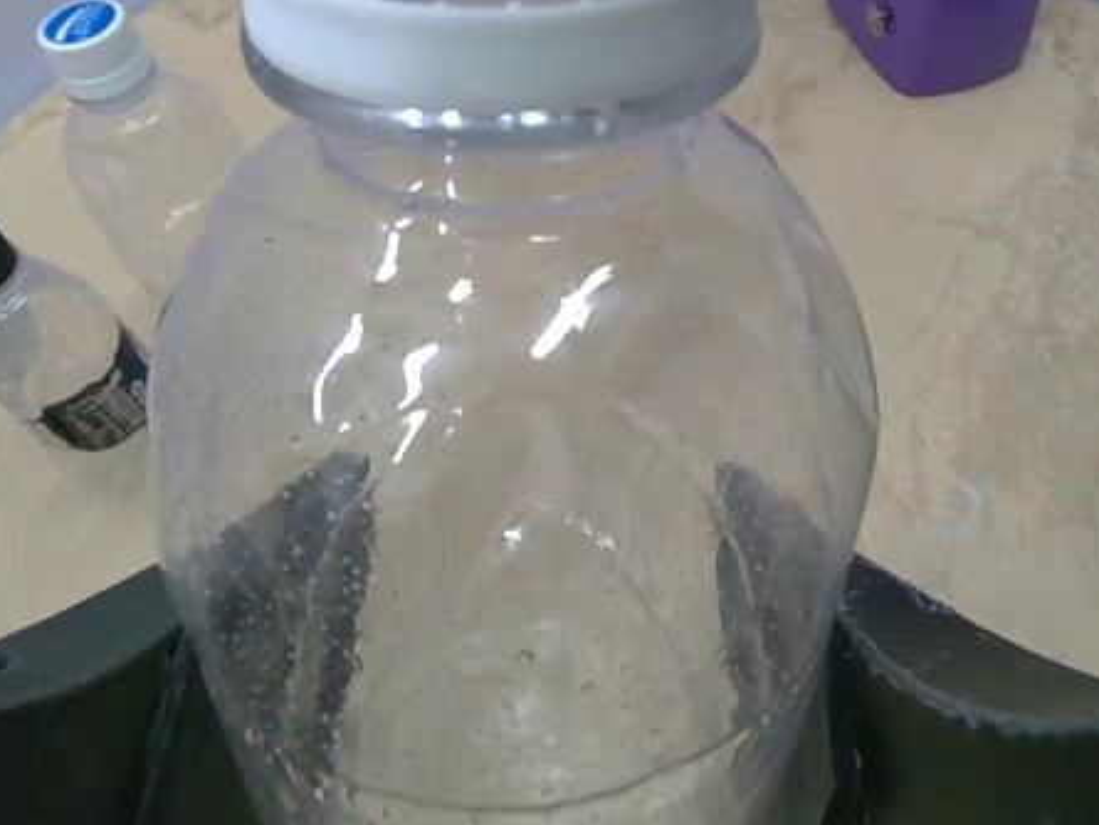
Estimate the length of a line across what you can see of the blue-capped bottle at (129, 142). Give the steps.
True size: about 5.8 cm
Opposite edges: (72, 181), (206, 92)
Size in pixels = sqrt((206 - 72)^2 + (181 - 92)^2) = 161 px
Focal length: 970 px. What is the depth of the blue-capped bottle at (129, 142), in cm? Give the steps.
Distance = focal length * true size / size in pixels = 970 * 5.8 / 161 = 34.9 cm
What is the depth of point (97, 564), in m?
0.433
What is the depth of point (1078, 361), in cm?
45.7
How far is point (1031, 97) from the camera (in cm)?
56.6
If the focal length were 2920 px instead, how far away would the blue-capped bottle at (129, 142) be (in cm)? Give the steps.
Distance = focal length * true size / size in pixels = 2920 * 5.8 / 161 = 105.2 cm
